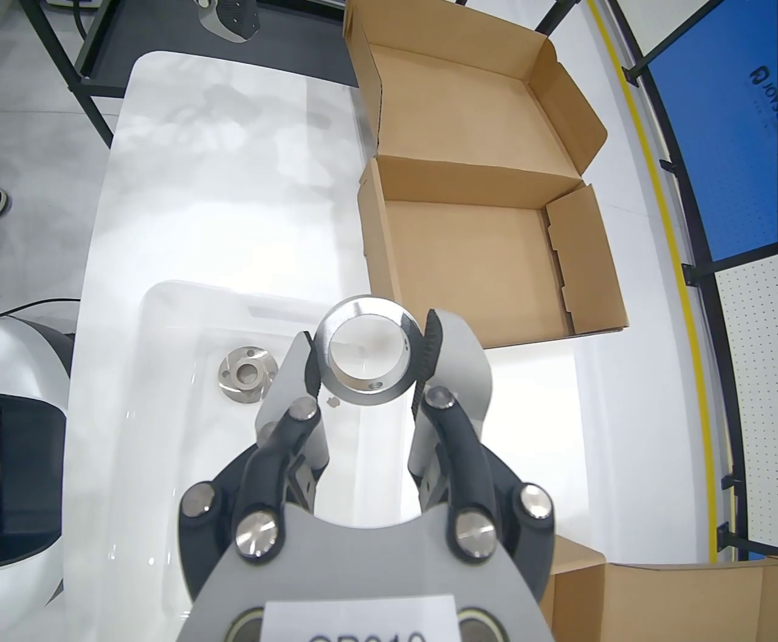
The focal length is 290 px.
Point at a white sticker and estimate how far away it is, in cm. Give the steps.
Pixel: (428, 618)
Edges: (262, 618), (457, 618)
Apparent size = 457 - 262 = 195 px
Real size ≈ 3.2 cm
Depth = focal length * real size / apparent size = 290 * 3.2 / 195 = 4.8 cm
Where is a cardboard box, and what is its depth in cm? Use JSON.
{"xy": [482, 221], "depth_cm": 41.5}
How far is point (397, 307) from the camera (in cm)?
12.1
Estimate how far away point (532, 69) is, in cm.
42.5
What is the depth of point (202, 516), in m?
0.064
